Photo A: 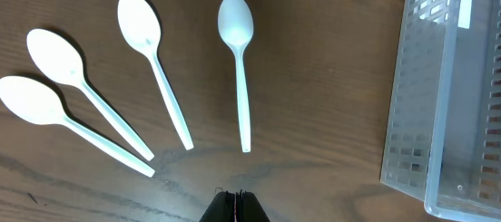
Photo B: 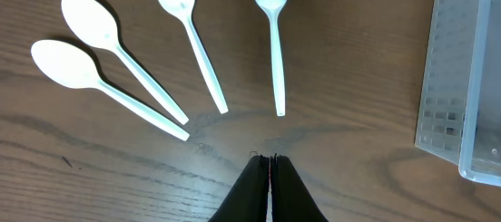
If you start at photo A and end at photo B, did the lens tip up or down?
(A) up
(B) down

B

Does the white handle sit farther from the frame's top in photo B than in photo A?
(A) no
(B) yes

A

